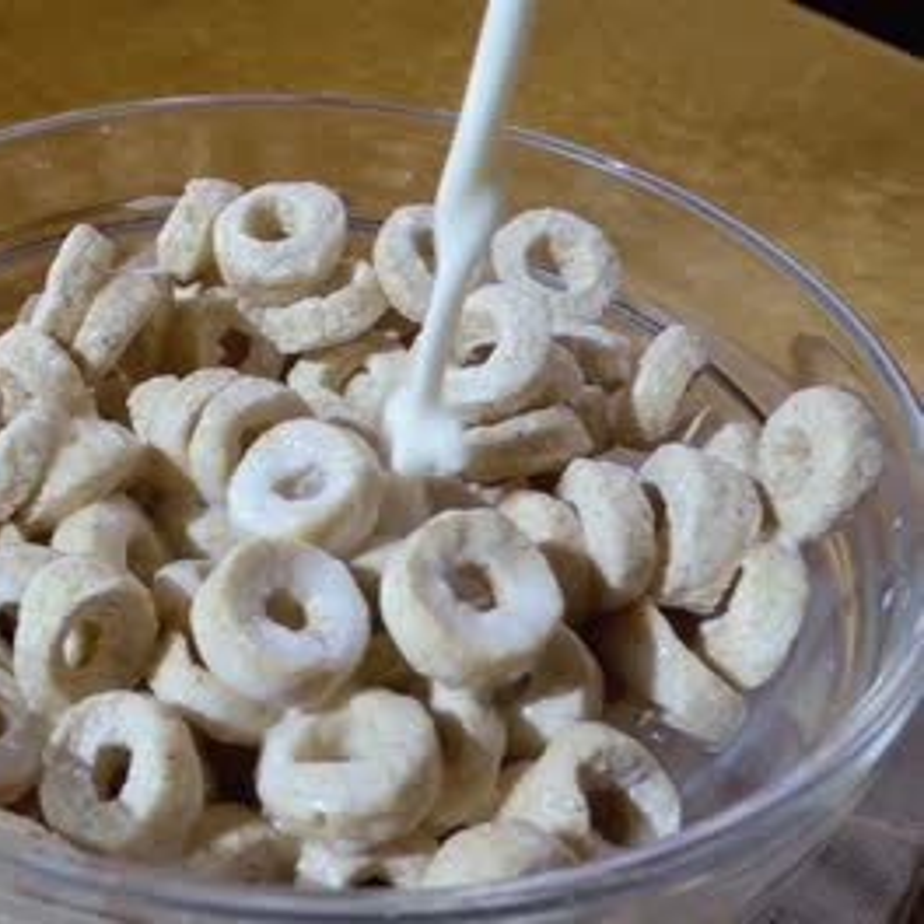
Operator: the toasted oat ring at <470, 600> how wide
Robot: Approximately 1.4 cm.
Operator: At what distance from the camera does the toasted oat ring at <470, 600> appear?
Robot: The depth is 24.7 cm.
